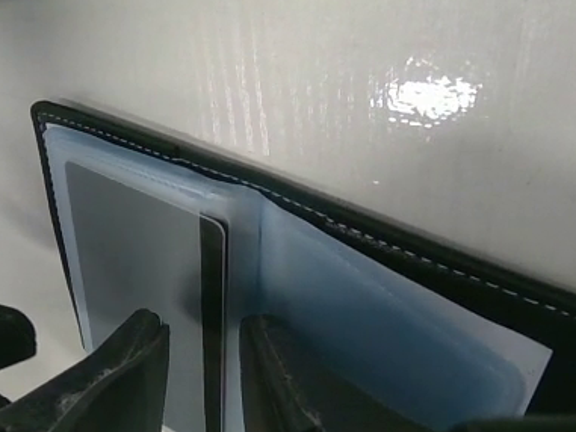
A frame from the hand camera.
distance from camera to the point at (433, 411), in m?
Roughly 0.122 m.
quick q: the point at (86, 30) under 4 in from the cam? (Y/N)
N.
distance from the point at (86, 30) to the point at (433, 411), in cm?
Roughly 12.5 cm.
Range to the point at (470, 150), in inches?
Roughly 4.1 in.
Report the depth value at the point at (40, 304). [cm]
Roughly 24.3 cm.
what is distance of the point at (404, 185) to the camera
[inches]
Roughly 4.5 in.
